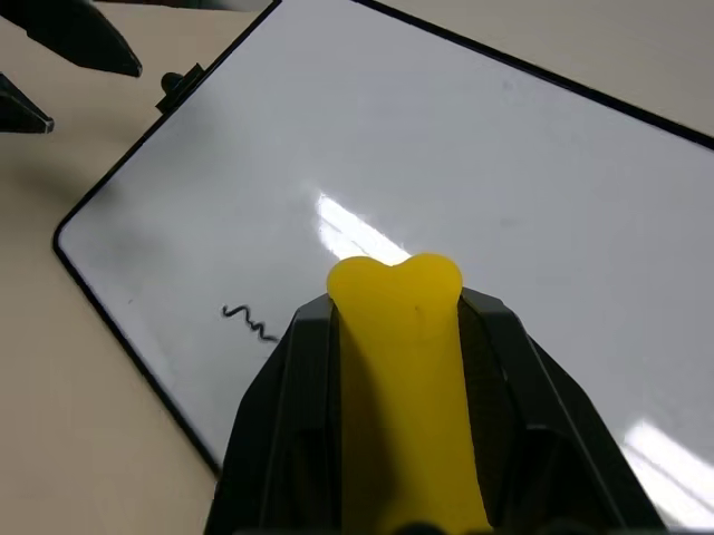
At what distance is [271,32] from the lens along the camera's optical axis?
0.213 meters

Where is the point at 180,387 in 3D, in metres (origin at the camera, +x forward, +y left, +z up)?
(0.162, 0.063, -0.045)

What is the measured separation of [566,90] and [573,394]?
0.135 m

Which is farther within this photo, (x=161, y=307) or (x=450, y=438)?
(x=161, y=307)

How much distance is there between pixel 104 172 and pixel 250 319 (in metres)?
0.122

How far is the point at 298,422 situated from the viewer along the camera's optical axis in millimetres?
62

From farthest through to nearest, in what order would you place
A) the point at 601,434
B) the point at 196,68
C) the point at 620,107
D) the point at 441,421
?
the point at 196,68 > the point at 620,107 > the point at 441,421 > the point at 601,434

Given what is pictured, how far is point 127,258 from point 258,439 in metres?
0.157

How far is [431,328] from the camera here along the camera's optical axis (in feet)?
0.299

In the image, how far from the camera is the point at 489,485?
7.2 cm

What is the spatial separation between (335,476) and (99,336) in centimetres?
15.4

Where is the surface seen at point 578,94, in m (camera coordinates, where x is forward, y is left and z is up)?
(0.159, -0.083, 0.063)

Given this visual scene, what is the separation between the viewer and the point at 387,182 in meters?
0.164

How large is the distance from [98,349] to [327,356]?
14.7 centimetres

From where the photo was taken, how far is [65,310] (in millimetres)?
192

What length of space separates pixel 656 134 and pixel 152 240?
7.78 inches

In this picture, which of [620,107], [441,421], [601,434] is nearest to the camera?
[601,434]

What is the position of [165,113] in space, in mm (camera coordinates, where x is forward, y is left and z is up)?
(214, 91, 76)

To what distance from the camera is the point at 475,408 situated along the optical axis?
0.264 feet

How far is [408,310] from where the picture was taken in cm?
9.3

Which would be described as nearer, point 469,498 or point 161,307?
point 469,498

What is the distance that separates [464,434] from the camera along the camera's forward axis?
0.083 m

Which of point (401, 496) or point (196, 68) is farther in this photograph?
point (196, 68)
